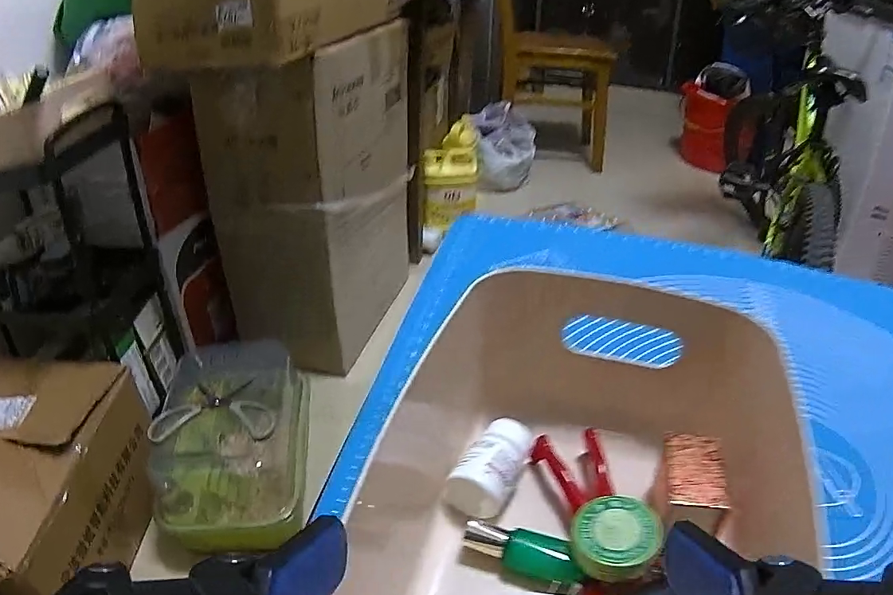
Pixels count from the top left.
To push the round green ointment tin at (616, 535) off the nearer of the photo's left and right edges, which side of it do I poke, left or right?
left

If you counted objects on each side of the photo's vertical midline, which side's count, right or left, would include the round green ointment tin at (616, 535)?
right

